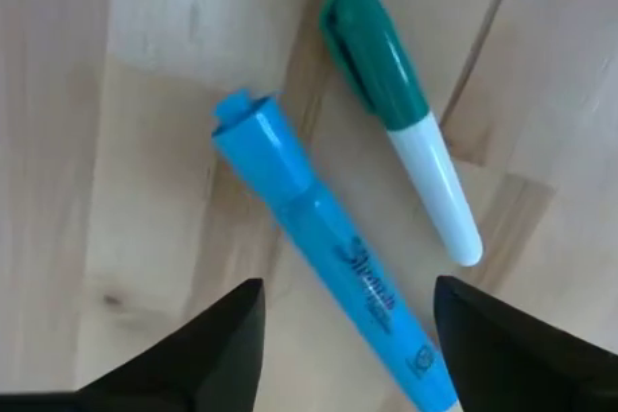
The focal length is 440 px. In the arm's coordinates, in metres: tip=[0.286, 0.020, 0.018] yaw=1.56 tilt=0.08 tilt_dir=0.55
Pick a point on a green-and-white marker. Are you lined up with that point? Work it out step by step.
Green-and-white marker: at (368, 53)
Spot straight below the gripper: (354, 279)
Gap right in the image ≈ 0.001 m
Gap up in the image ≈ 0.057 m
Image right, in the arm's axes = (cos(yaw), sin(yaw)) = (cos(1.56), sin(1.56)) = (0.011, 1.000)
Image up, in the arm's axes = (-sin(yaw), cos(yaw)) = (-1.000, 0.011)
Move = gap right × image right + gap up × image up = 0.001 × (0.011, 1.000) + 0.057 × (-1.000, 0.011) = (-0.057, 0.002) m
New position = tip + move = (0.286, 0.020) + (-0.057, 0.002) = (0.229, 0.022) m
Distance to move = √((-0.057)² + 0.002²) = 0.057 m
Lined up (within 0.02 m)? 0.057 ≥ 0.02, so no
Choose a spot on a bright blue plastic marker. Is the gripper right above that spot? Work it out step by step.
Bright blue plastic marker: at (255, 136)
Spot straight below the gripper: (354, 279)
Gap right in the image ≈ -0.024 m
Gap up in the image ≈ 0.040 m
Image right, in the arm's axes = (cos(yaw), sin(yaw)) = (cos(1.56), sin(1.56)) = (0.011, 1.000)
Image up, in the arm's axes = (-sin(yaw), cos(yaw)) = (-1.000, 0.011)
Move = gap right × image right + gap up × image up = -0.024 × (0.011, 1.000) + 0.040 × (-1.000, 0.011) = (-0.040, -0.024) m
New position = tip + move = (0.286, 0.020) + (-0.040, -0.024) = (0.246, -0.004) m
Distance to move = √((-0.040)² + (-0.024)²) = 0.047 m
Lined up (within 0.02 m)? 0.047 ≥ 0.02, so no
